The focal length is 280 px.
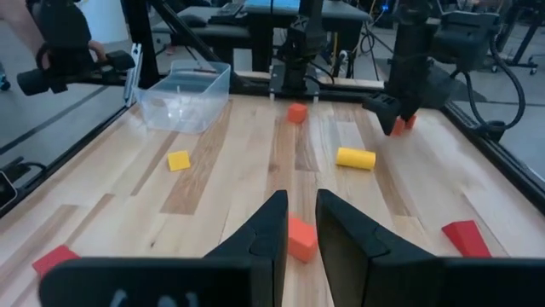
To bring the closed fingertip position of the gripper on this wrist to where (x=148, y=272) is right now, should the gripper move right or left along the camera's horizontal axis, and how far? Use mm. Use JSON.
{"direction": "left", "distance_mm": 27}

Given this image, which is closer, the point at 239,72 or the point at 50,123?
the point at 239,72

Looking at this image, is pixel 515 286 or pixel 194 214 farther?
pixel 194 214

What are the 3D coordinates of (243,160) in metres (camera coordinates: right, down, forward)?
(-0.055, 0.009, 0.465)

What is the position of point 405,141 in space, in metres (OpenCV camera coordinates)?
(0.257, -0.027, 0.544)

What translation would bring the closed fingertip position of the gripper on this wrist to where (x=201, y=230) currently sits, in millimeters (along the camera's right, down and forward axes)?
(-103, 74, 232)

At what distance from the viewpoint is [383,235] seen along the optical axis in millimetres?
68

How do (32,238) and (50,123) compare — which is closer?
(32,238)

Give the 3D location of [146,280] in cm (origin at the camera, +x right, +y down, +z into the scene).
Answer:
(-1.7, 1.6, 3.6)

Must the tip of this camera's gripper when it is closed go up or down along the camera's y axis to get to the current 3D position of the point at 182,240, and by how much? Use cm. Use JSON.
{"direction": "down", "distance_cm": 8.2}

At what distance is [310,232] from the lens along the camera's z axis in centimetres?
31.1

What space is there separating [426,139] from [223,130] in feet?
1.342

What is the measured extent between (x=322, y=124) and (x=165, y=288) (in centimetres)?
56.9

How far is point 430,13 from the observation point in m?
0.396

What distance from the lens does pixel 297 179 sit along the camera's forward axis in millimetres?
432

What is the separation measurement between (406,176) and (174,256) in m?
0.368

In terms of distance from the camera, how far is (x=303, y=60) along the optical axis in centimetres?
64.1

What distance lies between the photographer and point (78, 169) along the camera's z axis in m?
0.425

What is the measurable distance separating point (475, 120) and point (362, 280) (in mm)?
684

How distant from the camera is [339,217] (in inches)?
3.10

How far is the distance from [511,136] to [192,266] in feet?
10.787

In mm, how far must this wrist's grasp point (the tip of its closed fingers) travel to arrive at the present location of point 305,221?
264

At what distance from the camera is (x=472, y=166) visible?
1.593ft

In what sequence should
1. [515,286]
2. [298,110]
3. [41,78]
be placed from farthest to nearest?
[298,110], [41,78], [515,286]

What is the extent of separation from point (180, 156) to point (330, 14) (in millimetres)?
945

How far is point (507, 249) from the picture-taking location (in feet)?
1.115

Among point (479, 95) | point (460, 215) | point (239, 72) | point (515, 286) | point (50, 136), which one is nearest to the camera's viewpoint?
point (515, 286)
